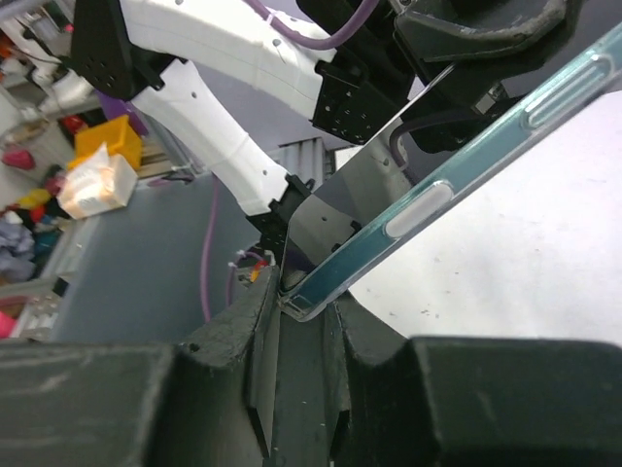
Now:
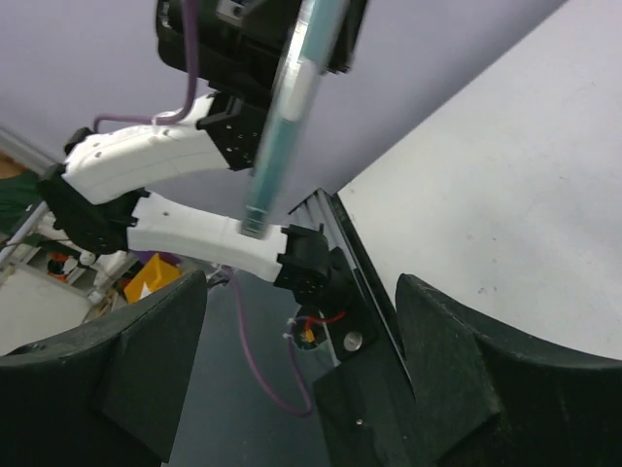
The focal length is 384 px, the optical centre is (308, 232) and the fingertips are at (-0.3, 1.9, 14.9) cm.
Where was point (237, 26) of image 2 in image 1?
[396, 12]
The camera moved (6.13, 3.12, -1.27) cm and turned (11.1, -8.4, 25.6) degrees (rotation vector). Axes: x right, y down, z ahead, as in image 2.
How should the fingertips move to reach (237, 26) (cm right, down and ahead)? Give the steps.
Same point in image 1: (396, 12)
Lens distortion: small
Corrected for the turn = (396, 12) rotated by (-11.1, 8.4, -25.6) degrees = (362, 69)
Shift in x = 362 − 237 = 125 px
Pixels from centre = 362 − 308 = 54 px
Depth = (focal length × move right − pixels from centre × move ahead) / shift = (384 × 6.13 − 54 × (-1.27)) / 125 = (2353.92 − (-68.58)) / 125 = 2422.5 / 125 = 19.4 cm
Right of the camera = (x − centre x) × depth / focal length = (237 − 308) × 19.4 / 384 = -3.6 cm
Down from the camera = (y − centre y) × depth / focal length = (26 − 232) × 19.4 / 384 = -10.4 cm
From the fingertips = (right, down, depth) − fingertips = (-3.6, -10.4, 19.4) − (-0.3, 1.9, 14.9) = (-3.3, -12.3, 4.5) cm
Would closing now pinch that exact spot? no
